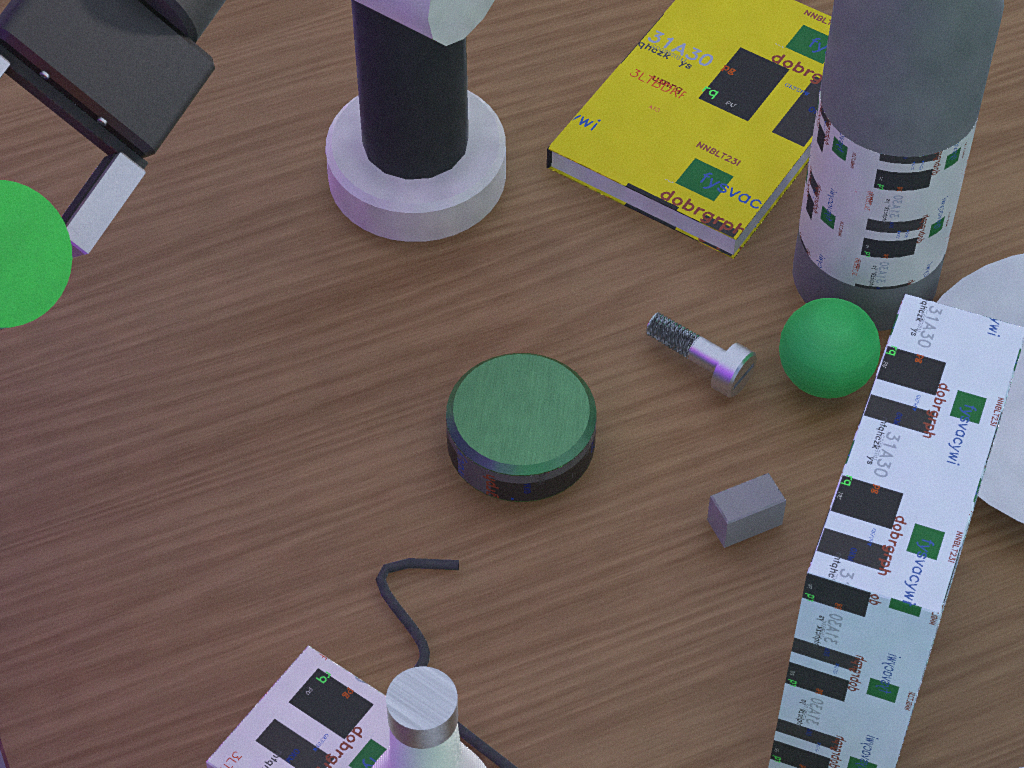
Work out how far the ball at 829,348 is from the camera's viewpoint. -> Approximately 4.2 feet
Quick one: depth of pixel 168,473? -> Approximately 4.3 feet
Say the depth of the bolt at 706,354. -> Approximately 4.4 feet
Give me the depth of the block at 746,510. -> Approximately 4.1 feet
